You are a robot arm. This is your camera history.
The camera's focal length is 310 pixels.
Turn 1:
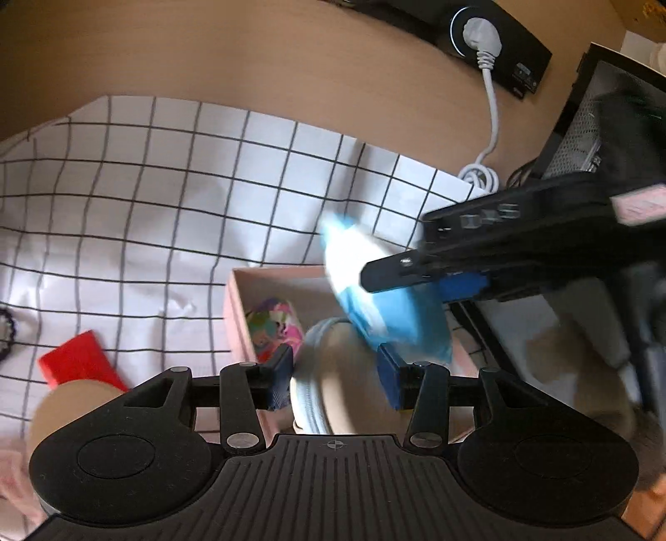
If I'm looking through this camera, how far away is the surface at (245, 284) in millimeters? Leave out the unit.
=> 261
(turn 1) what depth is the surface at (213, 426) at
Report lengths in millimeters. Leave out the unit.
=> 211
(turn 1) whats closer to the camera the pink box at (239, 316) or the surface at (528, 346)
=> pink box at (239, 316)
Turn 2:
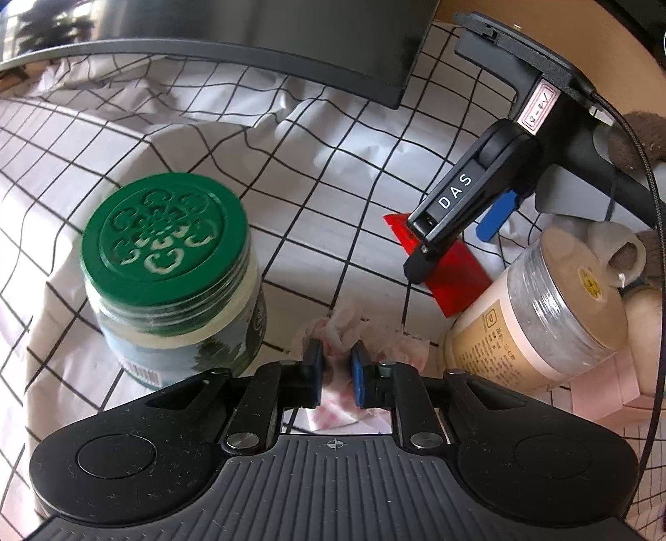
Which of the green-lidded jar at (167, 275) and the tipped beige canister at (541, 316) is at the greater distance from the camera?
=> tipped beige canister
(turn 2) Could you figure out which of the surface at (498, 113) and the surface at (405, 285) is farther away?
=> surface at (498, 113)
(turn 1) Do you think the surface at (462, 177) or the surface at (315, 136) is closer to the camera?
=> surface at (315, 136)
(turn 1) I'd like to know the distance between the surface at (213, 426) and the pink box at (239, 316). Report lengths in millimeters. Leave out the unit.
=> 93
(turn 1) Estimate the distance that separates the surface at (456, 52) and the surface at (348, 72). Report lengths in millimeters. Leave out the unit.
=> 112
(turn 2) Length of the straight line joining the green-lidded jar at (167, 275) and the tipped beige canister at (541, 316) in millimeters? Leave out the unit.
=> 138
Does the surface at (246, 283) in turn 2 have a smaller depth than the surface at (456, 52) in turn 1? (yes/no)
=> Yes
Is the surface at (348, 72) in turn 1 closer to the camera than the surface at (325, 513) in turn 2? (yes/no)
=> No
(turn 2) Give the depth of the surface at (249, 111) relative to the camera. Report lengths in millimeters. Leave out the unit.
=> 251
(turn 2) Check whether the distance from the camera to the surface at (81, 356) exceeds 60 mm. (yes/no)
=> Yes
